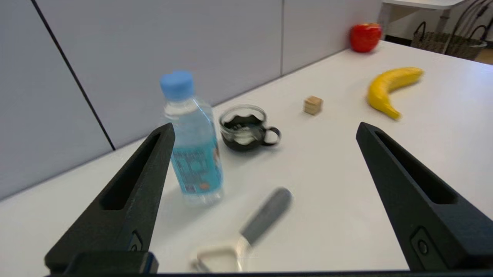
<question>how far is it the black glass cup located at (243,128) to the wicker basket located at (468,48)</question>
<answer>197.9 cm.</answer>
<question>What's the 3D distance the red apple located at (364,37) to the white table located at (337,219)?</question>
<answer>56.1 cm.</answer>
